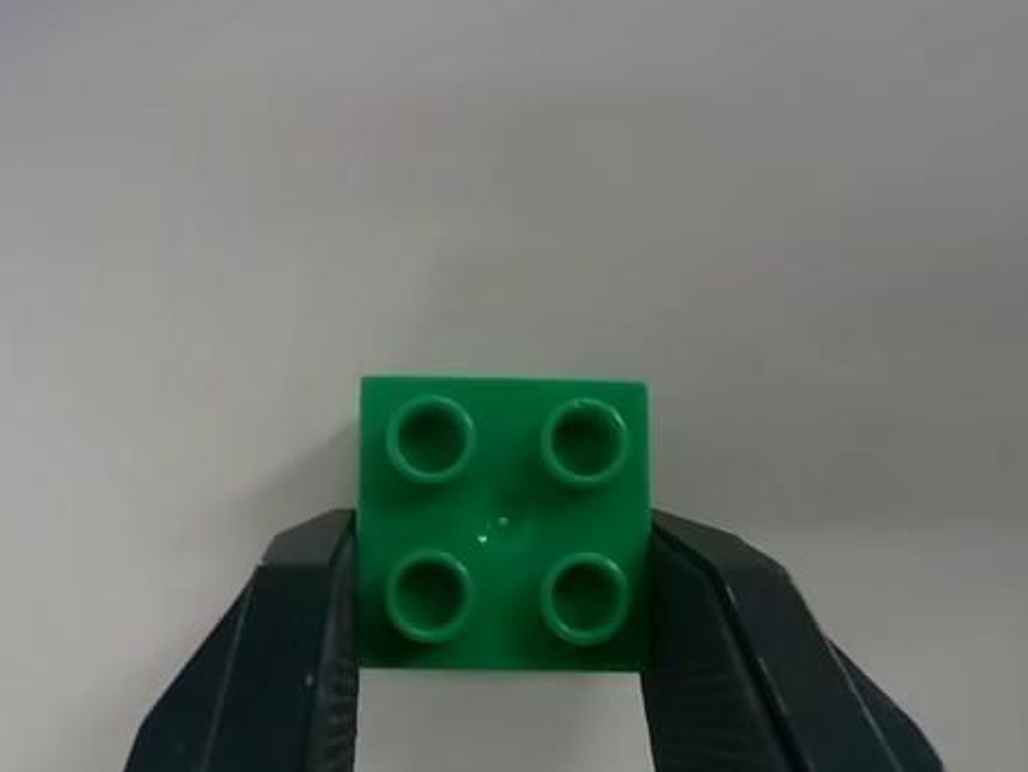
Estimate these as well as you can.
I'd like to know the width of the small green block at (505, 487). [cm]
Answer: Roughly 3.1 centimetres.
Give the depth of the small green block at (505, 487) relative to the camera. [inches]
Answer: Somewhere near 3.6 inches.
